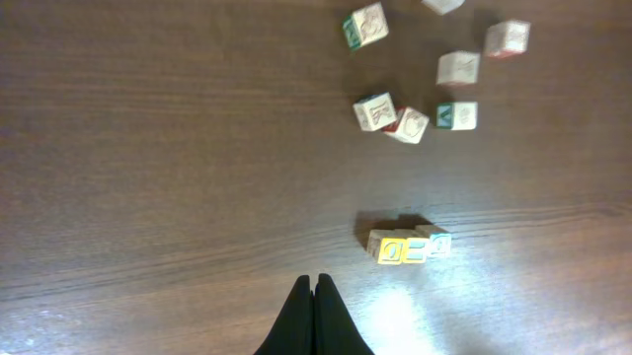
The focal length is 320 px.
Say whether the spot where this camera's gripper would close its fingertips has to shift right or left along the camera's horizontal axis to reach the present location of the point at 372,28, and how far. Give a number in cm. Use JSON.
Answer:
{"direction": "right", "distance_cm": 5.5}

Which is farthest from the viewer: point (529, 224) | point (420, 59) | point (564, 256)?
point (564, 256)

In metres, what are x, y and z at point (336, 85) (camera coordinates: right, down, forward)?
(0.020, -0.099, 0.340)

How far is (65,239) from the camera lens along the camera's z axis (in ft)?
0.959

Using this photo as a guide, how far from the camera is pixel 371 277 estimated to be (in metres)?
0.392

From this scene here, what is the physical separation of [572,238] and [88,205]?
2.071 feet

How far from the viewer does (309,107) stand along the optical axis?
33.6 centimetres

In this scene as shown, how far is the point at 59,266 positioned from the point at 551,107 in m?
0.599

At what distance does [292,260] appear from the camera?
1.179ft

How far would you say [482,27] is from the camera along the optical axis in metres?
0.378

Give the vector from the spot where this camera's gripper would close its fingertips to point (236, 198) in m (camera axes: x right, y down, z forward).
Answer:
(-0.082, -0.013, 0.235)

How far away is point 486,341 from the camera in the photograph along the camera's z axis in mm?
468

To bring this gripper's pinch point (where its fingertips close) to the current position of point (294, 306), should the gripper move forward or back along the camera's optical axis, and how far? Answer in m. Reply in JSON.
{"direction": "back", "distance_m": 0.022}

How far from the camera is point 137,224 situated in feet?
1.010

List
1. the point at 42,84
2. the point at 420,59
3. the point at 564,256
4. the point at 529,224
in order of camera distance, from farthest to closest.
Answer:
the point at 564,256
the point at 529,224
the point at 420,59
the point at 42,84

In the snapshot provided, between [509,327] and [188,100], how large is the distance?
21.12 inches

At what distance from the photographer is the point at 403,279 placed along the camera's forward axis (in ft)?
1.333

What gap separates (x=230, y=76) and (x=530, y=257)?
1.563 ft

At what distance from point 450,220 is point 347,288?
0.159 metres

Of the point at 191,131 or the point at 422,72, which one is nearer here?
the point at 191,131

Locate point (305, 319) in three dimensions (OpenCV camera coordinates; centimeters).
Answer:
(-0.2, 3.0, 6.8)

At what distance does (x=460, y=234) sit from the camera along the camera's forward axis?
420mm

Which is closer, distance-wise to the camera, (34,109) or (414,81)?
(34,109)

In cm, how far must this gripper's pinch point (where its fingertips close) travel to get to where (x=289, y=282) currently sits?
28.2

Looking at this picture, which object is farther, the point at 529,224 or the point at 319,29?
the point at 529,224

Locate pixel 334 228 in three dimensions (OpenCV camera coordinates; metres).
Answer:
(0.020, 0.057, 0.367)

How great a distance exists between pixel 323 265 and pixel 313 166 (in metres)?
0.117
